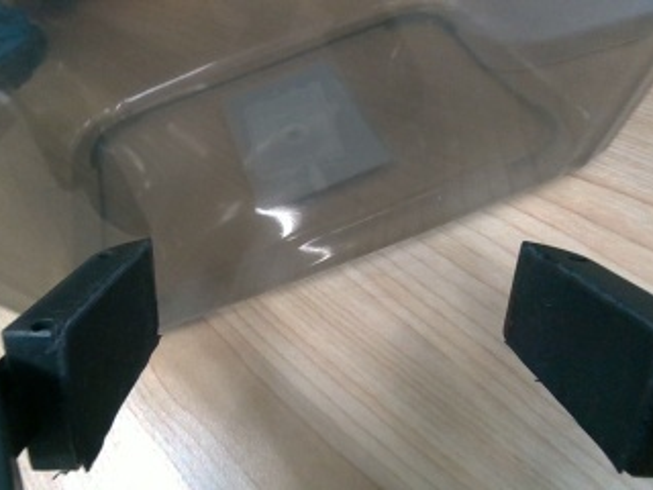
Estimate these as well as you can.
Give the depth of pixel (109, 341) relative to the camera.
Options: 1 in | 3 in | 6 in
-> 3 in
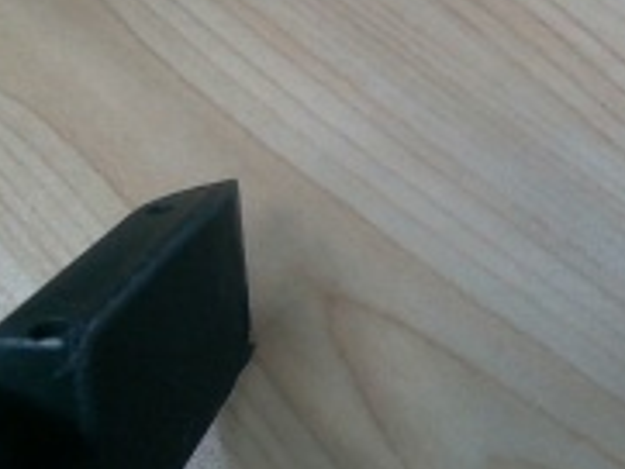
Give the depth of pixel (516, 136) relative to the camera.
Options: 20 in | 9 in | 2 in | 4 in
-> 4 in
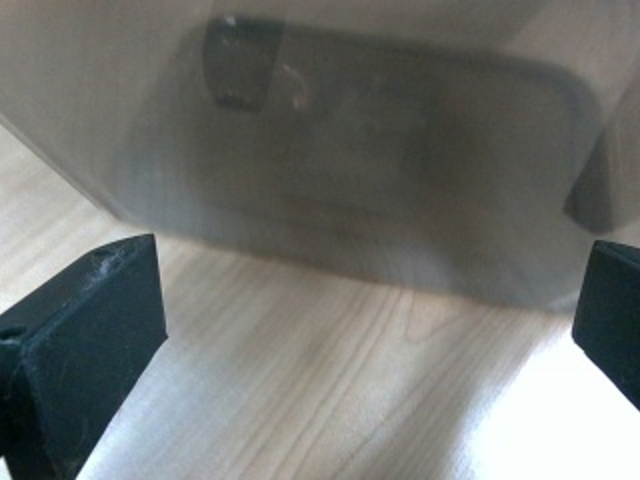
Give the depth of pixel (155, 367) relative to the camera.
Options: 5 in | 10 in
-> 5 in
